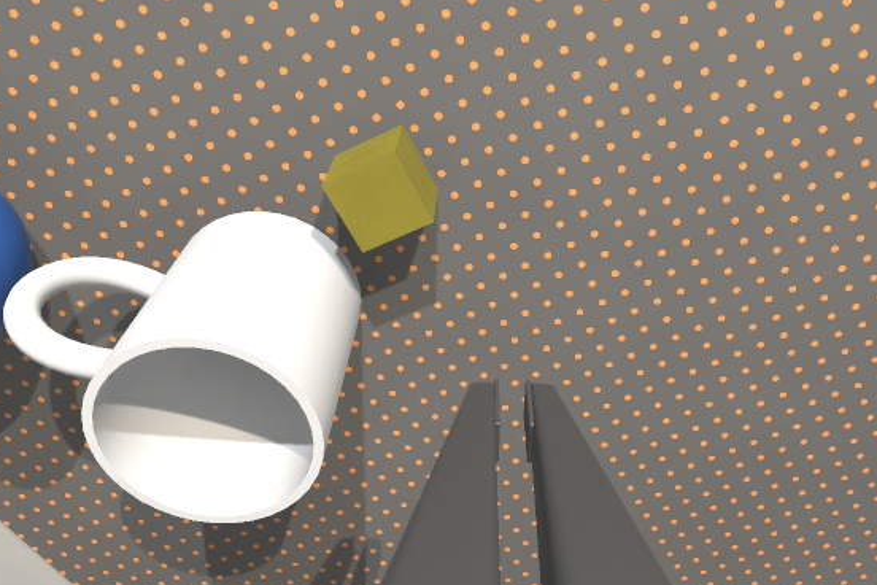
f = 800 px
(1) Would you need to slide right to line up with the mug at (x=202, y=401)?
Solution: No.
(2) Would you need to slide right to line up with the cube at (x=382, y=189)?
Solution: No.
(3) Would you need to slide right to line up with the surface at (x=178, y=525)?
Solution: No.
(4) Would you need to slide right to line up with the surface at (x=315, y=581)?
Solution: No.
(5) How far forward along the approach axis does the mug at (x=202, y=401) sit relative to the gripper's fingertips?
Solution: That'd be 9.2 cm.
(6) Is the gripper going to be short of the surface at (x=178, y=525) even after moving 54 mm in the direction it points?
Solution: Yes.
